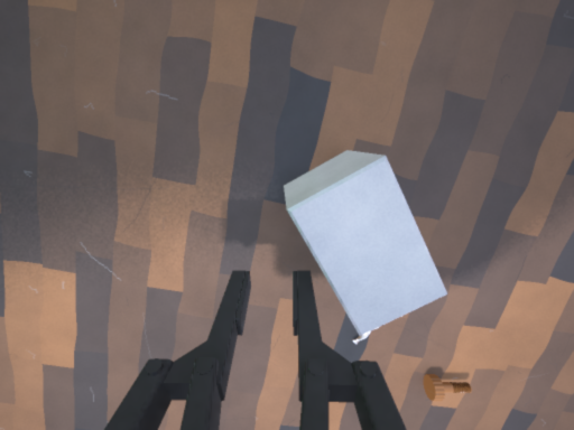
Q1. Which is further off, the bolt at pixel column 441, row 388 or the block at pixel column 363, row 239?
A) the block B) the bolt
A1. B

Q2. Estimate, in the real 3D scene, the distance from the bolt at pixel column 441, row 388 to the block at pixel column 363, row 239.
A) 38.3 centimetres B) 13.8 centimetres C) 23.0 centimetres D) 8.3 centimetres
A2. B

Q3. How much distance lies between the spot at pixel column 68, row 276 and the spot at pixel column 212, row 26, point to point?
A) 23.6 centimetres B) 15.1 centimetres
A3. B

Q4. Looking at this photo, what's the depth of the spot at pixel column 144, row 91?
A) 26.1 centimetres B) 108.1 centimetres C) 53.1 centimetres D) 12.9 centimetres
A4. D

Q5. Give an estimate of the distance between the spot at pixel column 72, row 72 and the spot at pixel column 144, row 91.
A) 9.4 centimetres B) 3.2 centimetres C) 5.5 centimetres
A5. B

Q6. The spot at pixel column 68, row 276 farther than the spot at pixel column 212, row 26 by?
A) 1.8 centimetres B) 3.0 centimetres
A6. B

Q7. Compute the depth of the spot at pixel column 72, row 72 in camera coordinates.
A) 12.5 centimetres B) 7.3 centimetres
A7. A

